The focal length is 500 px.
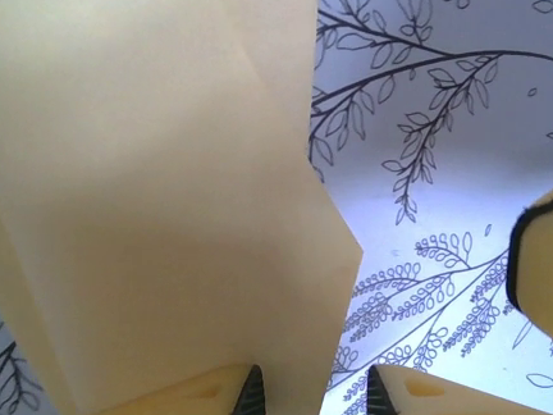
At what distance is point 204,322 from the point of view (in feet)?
0.28

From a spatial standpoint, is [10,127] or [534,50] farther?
[534,50]

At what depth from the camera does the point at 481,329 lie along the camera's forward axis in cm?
12.0

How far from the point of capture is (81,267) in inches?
2.99

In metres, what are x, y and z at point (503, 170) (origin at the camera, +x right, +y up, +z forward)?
(0.054, 0.009, 0.114)

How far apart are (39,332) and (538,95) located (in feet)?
0.38

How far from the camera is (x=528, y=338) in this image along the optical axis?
5.05 inches

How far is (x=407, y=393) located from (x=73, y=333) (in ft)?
0.17

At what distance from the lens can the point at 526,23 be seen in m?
0.11

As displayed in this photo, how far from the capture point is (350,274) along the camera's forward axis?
0.10 metres

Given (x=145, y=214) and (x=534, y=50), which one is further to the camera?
(x=534, y=50)

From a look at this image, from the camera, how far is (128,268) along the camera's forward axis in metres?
0.08

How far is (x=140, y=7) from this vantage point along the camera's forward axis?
2.83 inches

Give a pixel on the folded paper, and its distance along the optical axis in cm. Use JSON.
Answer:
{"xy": [147, 153], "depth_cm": 7.6}

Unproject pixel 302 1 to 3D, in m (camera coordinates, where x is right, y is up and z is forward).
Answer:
(0.005, 0.036, 0.086)

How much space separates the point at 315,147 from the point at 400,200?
0.02m

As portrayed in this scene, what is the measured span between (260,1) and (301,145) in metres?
0.03
